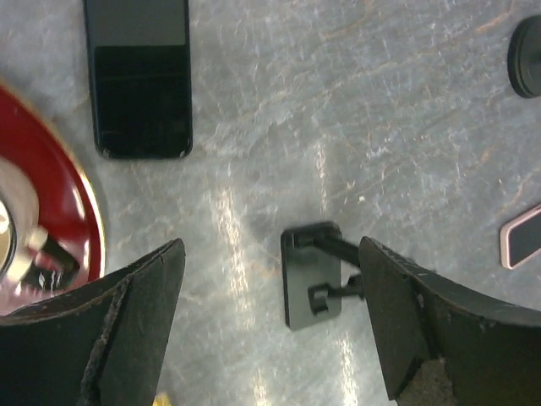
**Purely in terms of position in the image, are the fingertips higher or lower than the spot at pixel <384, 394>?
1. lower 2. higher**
2

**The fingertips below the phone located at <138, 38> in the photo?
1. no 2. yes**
2

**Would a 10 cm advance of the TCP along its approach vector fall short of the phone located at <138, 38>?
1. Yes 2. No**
1

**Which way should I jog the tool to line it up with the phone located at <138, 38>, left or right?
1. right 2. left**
2

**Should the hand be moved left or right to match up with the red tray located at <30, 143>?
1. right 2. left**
2

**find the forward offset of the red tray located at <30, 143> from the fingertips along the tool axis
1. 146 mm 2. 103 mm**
2

